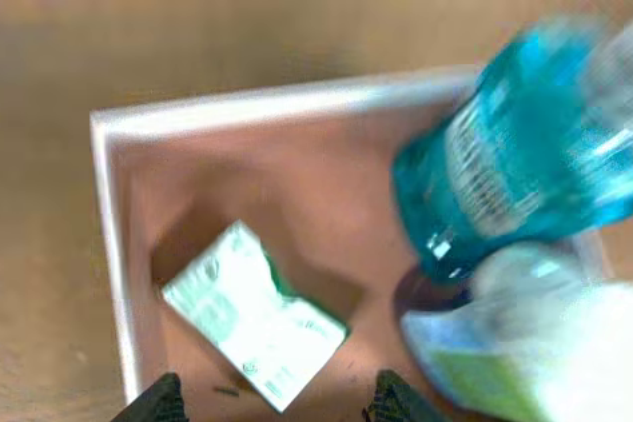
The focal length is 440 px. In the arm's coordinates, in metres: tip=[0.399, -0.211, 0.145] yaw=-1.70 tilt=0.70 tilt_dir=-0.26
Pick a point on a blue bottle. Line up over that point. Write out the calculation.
Blue bottle: pixel (522, 159)
Spot straight below the gripper: (252, 367)
Error right in the image ≈ 0.095 m
Error up in the image ≈ 0.079 m
Image right, in the arm's axes = (cos(yaw), sin(yaw)) = (cos(-1.70), sin(-1.70)) = (-0.129, -0.992)
Image up, in the arm's axes = (-sin(yaw), cos(yaw)) = (0.992, -0.129)
Move = error right × image right + error up × image up = 0.095 × (-0.129, -0.992) + 0.079 × (0.992, -0.129) = (0.066, -0.104) m
New position = tip + move = (0.399, -0.211) + (0.066, -0.104) = (0.465, -0.315) m
Length of the move = √(0.066² + (-0.104)²) = 0.123 m
Lined up before moving (within 0.02 m)? 0.123 ≥ 0.02, so no
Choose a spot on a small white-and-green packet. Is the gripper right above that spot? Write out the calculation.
Small white-and-green packet: pixel (253, 314)
Spot straight below the gripper: (252, 367)
Error right in the image ≈ -0.001 m
Error up in the image ≈ 0.026 m
Image right, in the arm's axes = (cos(yaw), sin(yaw)) = (cos(-1.70), sin(-1.70)) = (-0.129, -0.992)
Image up, in the arm's axes = (-sin(yaw), cos(yaw)) = (0.992, -0.129)
Move = error right × image right + error up × image up = -0.001 × (-0.129, -0.992) + 0.026 × (0.992, -0.129) = (0.026, -0.002) m
New position = tip + move = (0.399, -0.211) + (0.026, -0.002) = (0.425, -0.213) m
Length of the move = √(0.026² + (-0.002)²) = 0.026 m
Lined up (within 0.02 m)? 0.026 ≥ 0.02, so no
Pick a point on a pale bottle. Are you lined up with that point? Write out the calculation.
Pale bottle: pixel (536, 349)
Spot straight below the gripper: (252, 367)
Error right in the image ≈ 0.095 m
Error up in the image ≈ 0.009 m
Image right, in the arm's axes = (cos(yaw), sin(yaw)) = (cos(-1.70), sin(-1.70)) = (-0.129, -0.992)
Image up, in the arm's axes = (-sin(yaw), cos(yaw)) = (0.992, -0.129)
Move = error right × image right + error up × image up = 0.095 × (-0.129, -0.992) + 0.009 × (0.992, -0.129) = (-0.003, -0.095) m
New position = tip + move = (0.399, -0.211) + (-0.003, -0.095) = (0.396, -0.306) m
Length of the move = √((-0.003)² + (-0.095)²) = 0.095 m
Lined up (within 0.02 m)? 0.095 ≥ 0.02, so no
